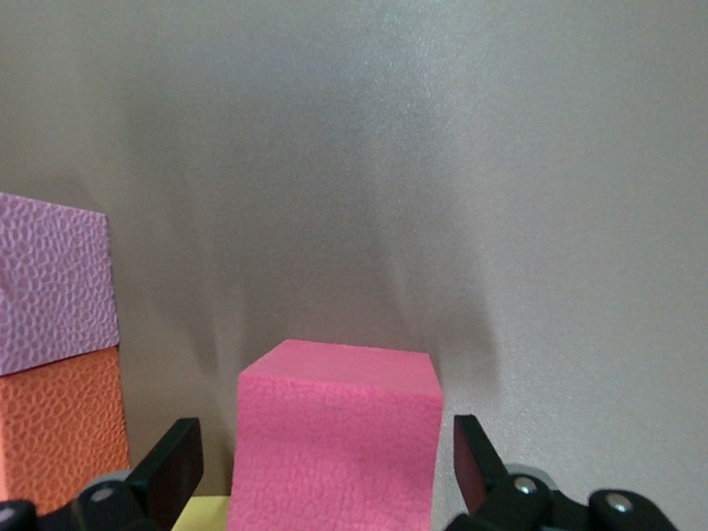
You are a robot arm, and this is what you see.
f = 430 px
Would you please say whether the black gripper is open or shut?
Open
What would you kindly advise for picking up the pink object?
Grip it gently by opposite sides
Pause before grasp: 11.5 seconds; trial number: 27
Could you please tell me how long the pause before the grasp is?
11.5 seconds
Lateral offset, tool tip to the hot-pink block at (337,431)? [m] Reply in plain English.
To be in line with the hot-pink block at (337,431), the fingertips should slide 0.005 metres to the right.
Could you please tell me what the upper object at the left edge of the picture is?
A purple textured block
